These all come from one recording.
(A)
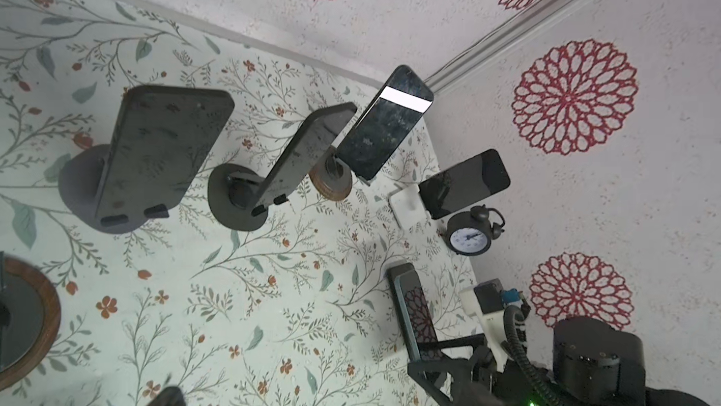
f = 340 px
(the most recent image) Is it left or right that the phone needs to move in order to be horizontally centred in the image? Left
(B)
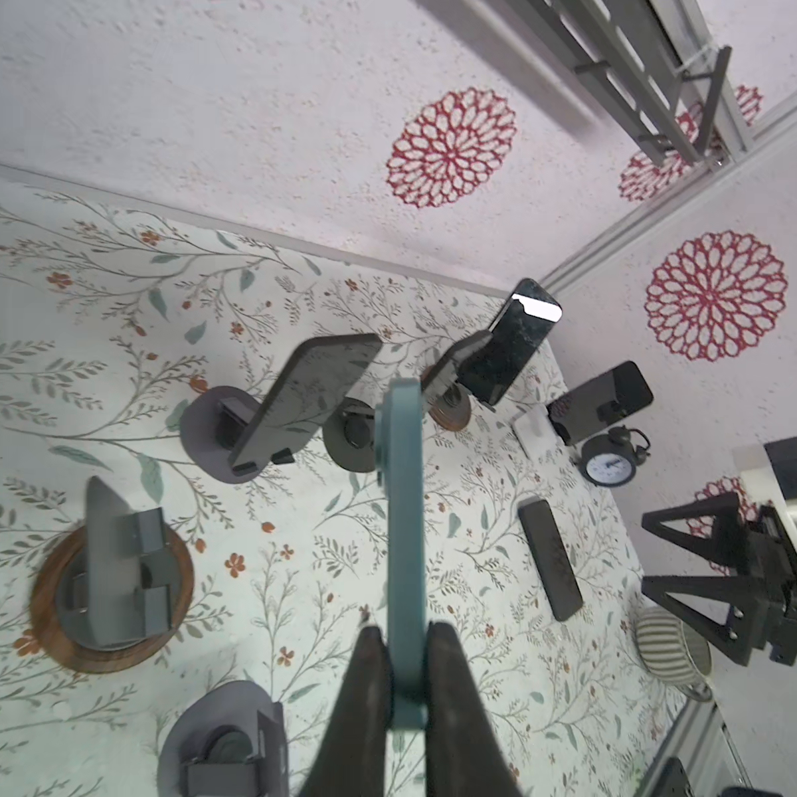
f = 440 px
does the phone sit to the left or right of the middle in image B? Right
